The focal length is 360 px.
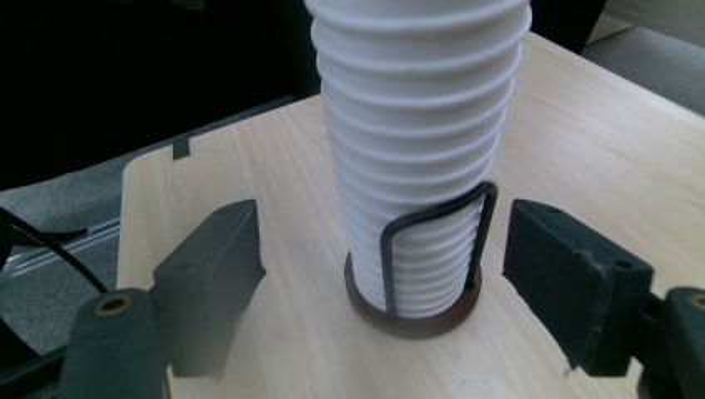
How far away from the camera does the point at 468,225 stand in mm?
202

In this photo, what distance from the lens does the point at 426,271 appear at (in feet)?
0.711

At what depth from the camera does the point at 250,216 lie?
90 mm

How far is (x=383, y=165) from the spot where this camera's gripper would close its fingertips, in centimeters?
5.3

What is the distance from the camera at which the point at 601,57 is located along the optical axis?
5.412 ft

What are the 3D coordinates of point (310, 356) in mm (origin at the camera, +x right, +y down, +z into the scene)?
(-30, 115, 262)

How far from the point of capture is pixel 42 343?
104.4cm

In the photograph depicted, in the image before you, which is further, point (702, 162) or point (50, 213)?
point (50, 213)

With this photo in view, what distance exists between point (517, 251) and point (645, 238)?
28.0 cm

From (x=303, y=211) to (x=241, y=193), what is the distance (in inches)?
3.07

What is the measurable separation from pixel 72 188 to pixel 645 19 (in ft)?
7.624

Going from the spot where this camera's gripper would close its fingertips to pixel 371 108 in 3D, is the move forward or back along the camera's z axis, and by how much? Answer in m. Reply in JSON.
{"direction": "forward", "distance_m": 0.029}

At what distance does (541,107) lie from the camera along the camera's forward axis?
419 mm

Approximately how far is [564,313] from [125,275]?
366 mm

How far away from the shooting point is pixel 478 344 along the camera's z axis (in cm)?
25.4

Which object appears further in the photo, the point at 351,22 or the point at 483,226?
the point at 483,226

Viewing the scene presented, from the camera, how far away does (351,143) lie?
162 millimetres

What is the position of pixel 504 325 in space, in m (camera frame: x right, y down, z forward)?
(0.111, 0.091, 0.261)

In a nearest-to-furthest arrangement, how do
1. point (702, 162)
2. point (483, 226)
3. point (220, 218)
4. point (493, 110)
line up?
point (220, 218) → point (493, 110) → point (483, 226) → point (702, 162)

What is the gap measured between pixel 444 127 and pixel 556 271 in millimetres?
78

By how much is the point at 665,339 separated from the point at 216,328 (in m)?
0.080

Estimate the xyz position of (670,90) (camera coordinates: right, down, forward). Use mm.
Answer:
(1280, -435, 1441)

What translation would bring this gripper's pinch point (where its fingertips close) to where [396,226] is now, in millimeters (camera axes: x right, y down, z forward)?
(13, 7, 65)

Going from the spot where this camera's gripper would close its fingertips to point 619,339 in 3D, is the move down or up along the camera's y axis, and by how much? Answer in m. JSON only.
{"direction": "down", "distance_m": 0.021}

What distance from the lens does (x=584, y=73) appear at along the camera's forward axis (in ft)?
1.481

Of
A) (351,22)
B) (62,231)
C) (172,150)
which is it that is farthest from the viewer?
(62,231)

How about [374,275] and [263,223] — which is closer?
[374,275]
